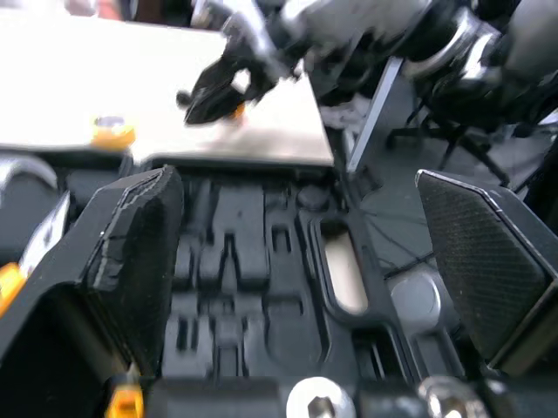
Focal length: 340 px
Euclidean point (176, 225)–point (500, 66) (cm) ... 34.2
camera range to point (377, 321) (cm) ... 24.0
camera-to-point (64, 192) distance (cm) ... 28.0
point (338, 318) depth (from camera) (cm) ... 24.4
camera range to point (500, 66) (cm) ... 30.7
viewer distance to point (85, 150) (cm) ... 31.1
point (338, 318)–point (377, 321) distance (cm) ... 2.7
